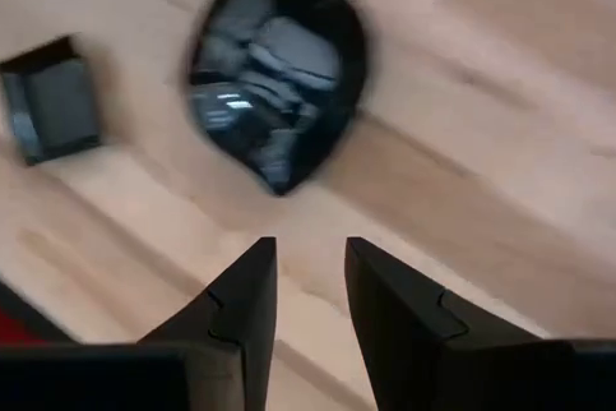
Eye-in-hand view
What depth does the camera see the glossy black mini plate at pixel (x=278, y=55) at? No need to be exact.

around 18 cm

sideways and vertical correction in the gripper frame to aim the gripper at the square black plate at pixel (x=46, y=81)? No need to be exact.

14 cm to the left, 3 cm up

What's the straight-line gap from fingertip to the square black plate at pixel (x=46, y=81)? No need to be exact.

around 21 cm

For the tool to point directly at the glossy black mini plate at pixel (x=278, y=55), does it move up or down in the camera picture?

up

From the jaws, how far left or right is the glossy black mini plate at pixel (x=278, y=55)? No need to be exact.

1 cm to the left

